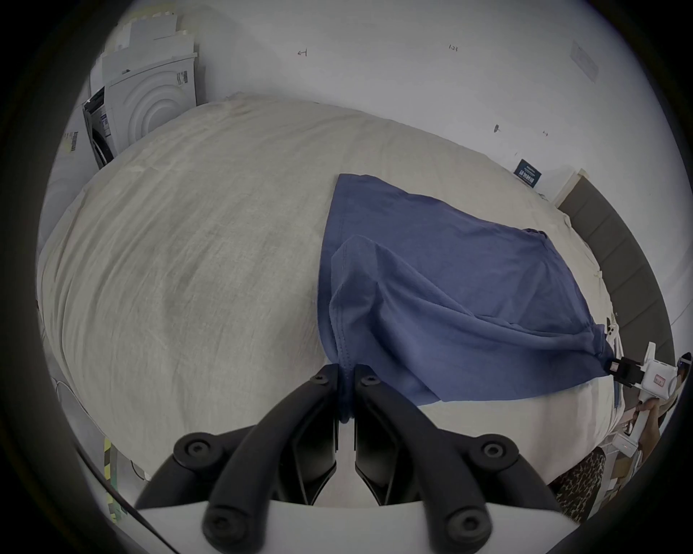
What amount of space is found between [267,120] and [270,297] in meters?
0.565

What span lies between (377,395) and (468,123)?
114.2 cm

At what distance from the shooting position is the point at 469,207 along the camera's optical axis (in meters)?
0.353

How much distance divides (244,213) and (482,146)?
3.682 ft

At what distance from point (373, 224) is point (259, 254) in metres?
0.144

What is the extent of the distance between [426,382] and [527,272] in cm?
30.3

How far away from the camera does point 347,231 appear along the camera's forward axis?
0.794 feet

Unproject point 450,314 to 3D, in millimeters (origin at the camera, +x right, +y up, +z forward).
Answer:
(101, -36, 181)

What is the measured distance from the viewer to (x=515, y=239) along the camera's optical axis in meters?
0.322

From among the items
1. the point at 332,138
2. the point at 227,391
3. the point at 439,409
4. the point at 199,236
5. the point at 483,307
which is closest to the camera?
the point at 227,391

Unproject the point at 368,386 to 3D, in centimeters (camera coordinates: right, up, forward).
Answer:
(1.0, -4.8, 8.2)

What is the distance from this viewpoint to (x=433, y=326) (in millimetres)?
181

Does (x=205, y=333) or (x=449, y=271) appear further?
(x=449, y=271)

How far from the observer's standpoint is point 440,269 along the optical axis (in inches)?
9.44

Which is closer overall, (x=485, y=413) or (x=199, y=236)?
(x=485, y=413)

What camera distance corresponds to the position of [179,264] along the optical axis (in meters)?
0.179

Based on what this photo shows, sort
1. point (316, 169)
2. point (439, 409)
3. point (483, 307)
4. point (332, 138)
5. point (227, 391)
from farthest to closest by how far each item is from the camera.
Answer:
1. point (332, 138)
2. point (316, 169)
3. point (483, 307)
4. point (439, 409)
5. point (227, 391)

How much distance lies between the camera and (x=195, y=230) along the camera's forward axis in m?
0.206

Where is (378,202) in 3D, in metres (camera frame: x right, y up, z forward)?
(0.046, 0.110, 0.283)

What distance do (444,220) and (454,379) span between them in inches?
9.27

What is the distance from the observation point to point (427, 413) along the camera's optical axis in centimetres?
14.9

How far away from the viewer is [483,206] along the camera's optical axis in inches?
14.96

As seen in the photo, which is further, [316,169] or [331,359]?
[316,169]
